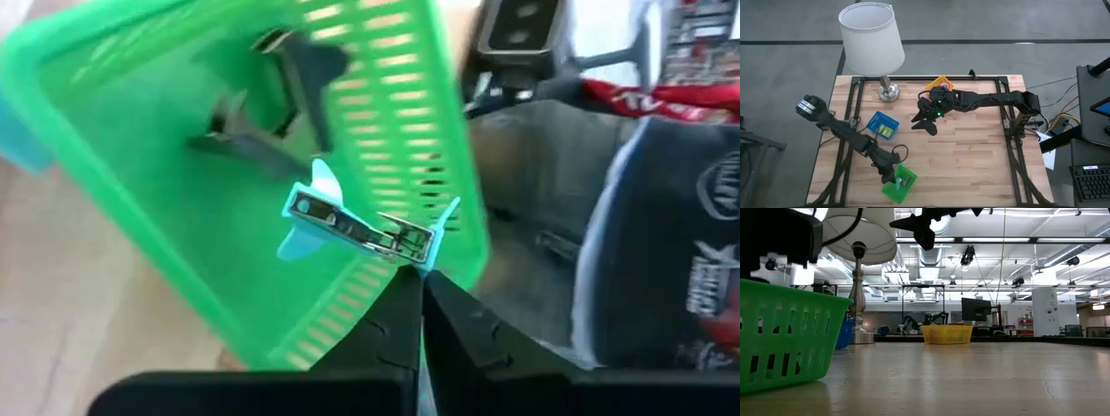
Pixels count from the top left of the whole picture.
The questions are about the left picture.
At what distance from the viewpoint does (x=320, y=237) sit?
11.8 centimetres

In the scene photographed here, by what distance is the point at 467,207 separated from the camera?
0.589 feet

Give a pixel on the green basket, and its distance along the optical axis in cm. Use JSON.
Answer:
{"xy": [393, 111], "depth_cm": 16.6}

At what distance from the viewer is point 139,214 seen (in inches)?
2.98

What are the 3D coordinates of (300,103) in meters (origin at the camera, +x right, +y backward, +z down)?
(-0.026, -0.154, -0.039)

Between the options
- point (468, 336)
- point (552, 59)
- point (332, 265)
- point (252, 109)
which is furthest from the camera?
point (552, 59)

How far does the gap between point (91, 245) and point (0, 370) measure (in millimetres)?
38

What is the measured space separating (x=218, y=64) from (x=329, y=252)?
3.63 inches

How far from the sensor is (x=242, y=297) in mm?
160

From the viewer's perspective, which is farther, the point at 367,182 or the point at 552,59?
the point at 552,59

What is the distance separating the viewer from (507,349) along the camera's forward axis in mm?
63

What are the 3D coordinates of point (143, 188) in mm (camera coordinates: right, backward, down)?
(-69, -126, -6)

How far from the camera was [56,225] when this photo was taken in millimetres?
112

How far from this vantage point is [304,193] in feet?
0.358

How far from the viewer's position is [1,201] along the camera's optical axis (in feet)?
0.339

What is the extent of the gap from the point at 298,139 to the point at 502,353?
126mm

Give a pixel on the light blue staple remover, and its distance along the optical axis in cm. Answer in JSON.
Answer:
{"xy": [354, 227], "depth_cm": 11.2}

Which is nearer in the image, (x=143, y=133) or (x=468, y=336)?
(x=468, y=336)

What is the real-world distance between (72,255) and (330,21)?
0.113 m
